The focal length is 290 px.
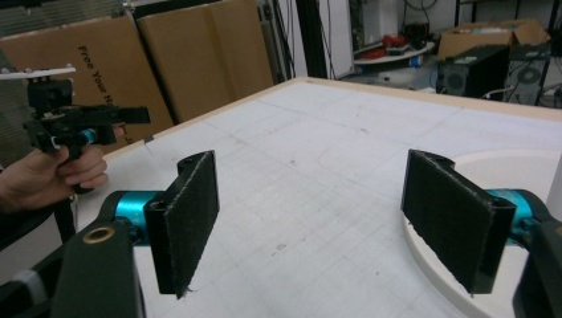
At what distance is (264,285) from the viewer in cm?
22.6

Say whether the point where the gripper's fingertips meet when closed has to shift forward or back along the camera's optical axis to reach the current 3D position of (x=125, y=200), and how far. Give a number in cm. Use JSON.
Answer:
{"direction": "back", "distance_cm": 3.4}

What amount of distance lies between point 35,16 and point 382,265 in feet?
10.262

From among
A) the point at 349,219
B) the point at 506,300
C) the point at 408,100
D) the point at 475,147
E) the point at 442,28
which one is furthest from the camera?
the point at 442,28

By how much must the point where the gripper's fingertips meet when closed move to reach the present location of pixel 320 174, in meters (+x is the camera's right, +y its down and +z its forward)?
(0.038, 0.012, 0.231)

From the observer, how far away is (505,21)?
2377 millimetres

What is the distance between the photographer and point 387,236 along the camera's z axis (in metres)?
0.240

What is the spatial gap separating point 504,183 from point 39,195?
1.722 ft

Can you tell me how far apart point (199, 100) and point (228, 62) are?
1.054 ft

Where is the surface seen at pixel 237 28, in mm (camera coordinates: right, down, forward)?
(-287, -867, 1914)

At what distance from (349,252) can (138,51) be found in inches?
74.56

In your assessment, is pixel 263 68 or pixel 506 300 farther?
pixel 263 68

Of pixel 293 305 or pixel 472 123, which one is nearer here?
pixel 293 305

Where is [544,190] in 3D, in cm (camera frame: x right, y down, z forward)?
(21.3, 2.6, 23.1)

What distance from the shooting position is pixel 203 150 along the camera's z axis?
47.9cm

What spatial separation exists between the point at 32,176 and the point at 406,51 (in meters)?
3.043

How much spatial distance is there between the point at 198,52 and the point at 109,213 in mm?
1944

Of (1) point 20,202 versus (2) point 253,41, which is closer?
(1) point 20,202

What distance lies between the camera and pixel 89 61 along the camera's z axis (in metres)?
1.614

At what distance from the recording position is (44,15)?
2.305 meters

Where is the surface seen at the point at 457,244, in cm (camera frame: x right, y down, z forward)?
(4.5, 2.2, 7.3)

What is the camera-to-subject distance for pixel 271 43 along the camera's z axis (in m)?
2.100

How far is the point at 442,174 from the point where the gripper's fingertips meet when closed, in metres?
0.048

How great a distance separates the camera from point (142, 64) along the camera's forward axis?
176.0 cm

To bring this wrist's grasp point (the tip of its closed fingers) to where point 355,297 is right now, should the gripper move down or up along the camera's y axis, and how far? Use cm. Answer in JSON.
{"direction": "down", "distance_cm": 9.1}

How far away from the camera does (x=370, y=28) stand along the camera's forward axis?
2957 mm

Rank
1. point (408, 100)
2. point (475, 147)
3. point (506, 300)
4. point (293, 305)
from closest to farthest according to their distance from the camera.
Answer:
point (506, 300) < point (293, 305) < point (475, 147) < point (408, 100)
